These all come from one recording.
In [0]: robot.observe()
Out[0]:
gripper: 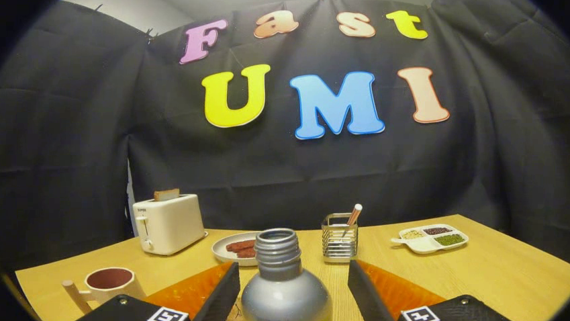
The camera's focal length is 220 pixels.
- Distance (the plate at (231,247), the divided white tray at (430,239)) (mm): 479
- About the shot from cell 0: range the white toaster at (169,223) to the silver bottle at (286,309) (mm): 497
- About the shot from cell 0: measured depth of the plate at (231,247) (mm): 495
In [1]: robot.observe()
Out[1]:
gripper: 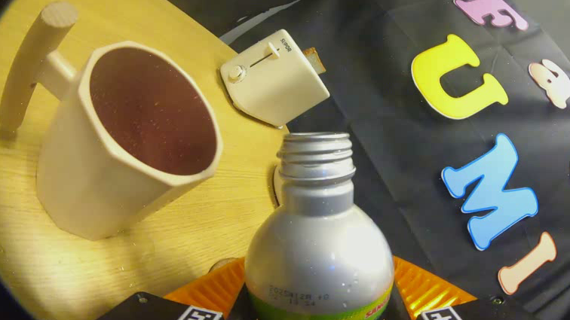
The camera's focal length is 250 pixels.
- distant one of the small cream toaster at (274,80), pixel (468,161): pixel (468,161)
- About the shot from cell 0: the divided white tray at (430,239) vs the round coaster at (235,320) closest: round coaster
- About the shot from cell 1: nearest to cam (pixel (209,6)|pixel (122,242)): pixel (122,242)
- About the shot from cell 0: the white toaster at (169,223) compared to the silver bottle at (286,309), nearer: silver bottle
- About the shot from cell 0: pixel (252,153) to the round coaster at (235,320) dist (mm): 656
